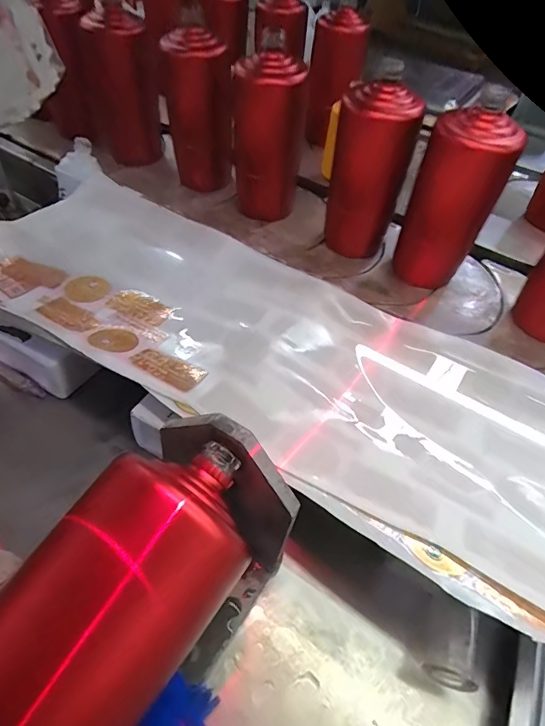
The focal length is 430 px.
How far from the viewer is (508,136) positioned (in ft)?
1.260

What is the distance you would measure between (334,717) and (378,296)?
37.6cm

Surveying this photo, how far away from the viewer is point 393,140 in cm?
42.6

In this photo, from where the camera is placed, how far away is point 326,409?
0.336 meters

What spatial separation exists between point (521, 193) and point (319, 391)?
53.2 centimetres

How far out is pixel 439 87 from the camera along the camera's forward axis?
32.48 inches

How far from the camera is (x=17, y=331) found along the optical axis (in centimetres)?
36.1

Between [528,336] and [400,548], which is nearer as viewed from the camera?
[400,548]

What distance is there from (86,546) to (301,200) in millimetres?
532

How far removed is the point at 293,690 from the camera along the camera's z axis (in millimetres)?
260

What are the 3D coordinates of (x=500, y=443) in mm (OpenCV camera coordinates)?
(179, 63, 335)

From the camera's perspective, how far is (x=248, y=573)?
0.288 m

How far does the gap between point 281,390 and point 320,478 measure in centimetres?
8.2

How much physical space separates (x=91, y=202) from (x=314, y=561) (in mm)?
435

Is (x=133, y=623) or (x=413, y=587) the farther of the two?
(x=413, y=587)

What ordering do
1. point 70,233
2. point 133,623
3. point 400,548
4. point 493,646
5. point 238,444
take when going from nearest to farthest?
point 133,623 → point 238,444 → point 400,548 → point 493,646 → point 70,233

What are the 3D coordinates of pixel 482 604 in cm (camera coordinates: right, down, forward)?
(11.4, 13.1, 23.2)

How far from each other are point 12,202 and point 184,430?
0.473 metres

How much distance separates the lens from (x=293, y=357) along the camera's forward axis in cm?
36.8

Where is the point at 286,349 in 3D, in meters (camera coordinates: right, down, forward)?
(0.012, -0.011, 0.371)

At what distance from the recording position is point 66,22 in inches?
22.68

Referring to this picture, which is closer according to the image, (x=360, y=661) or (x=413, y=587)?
(x=360, y=661)

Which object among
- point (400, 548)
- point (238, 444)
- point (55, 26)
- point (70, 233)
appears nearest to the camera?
point (238, 444)
